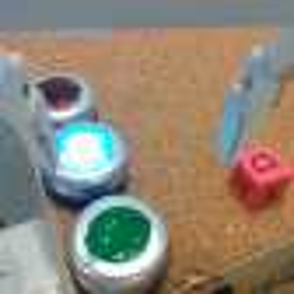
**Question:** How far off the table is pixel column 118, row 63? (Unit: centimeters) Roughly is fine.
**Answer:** 0 cm.

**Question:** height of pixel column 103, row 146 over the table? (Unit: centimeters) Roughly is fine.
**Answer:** 4 cm.

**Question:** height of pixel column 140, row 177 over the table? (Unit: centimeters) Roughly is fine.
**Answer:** 0 cm.

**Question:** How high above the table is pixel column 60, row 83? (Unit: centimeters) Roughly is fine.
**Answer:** 4 cm.

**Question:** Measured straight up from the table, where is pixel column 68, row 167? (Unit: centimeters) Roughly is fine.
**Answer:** 4 cm.

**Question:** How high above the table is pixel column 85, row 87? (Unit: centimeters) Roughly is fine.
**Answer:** 4 cm.

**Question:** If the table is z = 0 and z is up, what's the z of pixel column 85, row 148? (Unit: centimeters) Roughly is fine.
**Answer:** 4 cm.

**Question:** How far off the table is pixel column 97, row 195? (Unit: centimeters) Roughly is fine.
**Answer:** 2 cm.

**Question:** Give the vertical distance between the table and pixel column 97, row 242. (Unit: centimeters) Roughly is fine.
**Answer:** 4 cm.

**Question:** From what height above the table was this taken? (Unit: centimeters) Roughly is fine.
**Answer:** 25 cm.

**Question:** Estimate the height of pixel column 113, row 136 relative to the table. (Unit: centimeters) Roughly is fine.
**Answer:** 4 cm.

